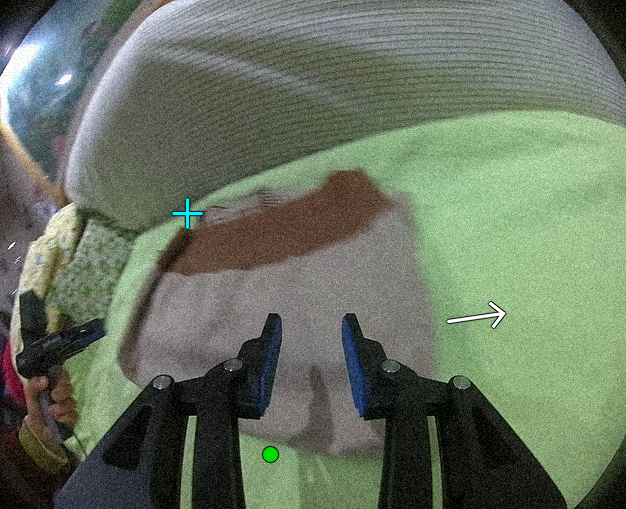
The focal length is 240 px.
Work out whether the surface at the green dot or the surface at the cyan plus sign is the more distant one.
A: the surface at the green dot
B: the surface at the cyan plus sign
B: the surface at the cyan plus sign
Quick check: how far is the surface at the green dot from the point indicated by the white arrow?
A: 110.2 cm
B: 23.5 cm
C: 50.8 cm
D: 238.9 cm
B: 23.5 cm
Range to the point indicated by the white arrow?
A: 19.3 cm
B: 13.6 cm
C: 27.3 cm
B: 13.6 cm
